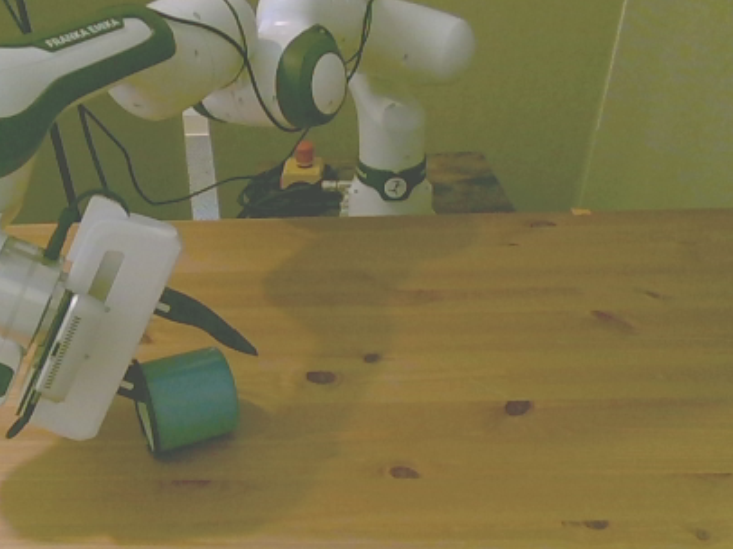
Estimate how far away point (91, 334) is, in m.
0.575
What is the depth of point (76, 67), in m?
0.555
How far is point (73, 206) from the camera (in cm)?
55.2
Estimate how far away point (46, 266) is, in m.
0.548
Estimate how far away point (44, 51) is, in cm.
54.5
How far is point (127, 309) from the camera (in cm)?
57.3
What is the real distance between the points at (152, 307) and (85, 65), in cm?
20.1
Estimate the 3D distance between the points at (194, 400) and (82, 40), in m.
0.316
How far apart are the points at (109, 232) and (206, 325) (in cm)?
11.6
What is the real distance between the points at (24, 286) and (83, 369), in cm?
9.2
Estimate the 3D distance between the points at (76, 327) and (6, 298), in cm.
6.5
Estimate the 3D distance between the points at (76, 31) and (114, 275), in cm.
20.2
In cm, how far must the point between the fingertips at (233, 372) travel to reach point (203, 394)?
3.4
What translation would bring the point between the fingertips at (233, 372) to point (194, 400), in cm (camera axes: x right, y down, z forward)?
-3.4, 2.2, -1.1
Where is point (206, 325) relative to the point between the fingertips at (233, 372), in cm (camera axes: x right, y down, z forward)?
-2.0, -4.5, -3.3
